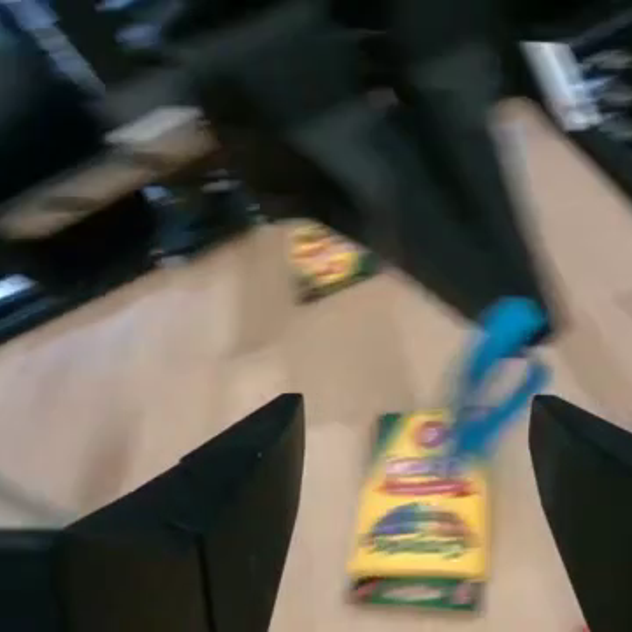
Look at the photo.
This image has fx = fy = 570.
Operator: How would the gripper need to translate, in its own coordinates, for its tips to touch the crayon box seen at 420,509? Reply in plain English.
Robot: 2.0 centimeters right, 14.5 centimeters down and 15.8 centimeters forward in the gripper frame.
